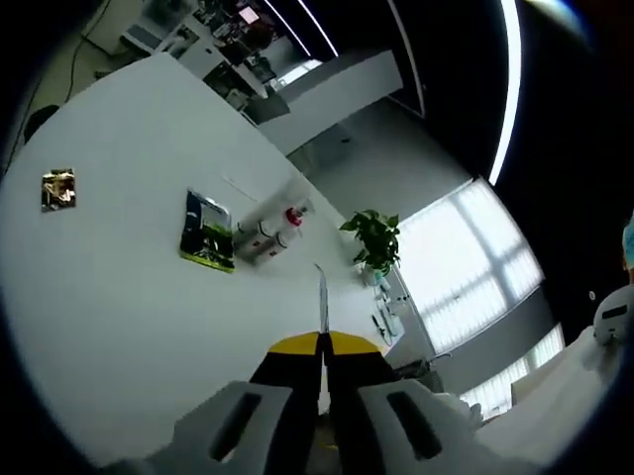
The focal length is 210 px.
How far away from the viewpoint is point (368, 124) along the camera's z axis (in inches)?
129.01

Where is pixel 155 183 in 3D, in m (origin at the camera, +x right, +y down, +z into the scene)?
(-0.283, -0.093, 0.265)

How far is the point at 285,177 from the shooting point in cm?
95.6

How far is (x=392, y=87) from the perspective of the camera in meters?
2.405

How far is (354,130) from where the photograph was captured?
3362mm

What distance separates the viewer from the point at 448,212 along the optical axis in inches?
93.00

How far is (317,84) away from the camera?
7.049 feet

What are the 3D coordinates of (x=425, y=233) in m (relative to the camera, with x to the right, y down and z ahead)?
(1.341, -0.063, 2.445)

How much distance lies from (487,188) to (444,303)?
1686 mm

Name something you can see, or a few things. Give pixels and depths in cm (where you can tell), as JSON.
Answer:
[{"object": "white table", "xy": [120, 297]}, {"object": "red cap", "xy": [292, 216], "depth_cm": 39.9}, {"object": "small gold sachet", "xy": [56, 188]}, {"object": "potted plant", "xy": [374, 237], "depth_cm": 109.5}]

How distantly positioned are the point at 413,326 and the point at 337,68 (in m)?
3.425

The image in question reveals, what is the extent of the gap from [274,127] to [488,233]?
311.7 cm

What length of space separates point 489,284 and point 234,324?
268.2cm

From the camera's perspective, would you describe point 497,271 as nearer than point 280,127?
Yes

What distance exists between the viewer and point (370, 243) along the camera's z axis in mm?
1113

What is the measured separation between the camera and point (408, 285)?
2350 millimetres

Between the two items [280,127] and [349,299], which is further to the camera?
[280,127]

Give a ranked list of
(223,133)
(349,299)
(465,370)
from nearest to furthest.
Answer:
1. (223,133)
2. (349,299)
3. (465,370)
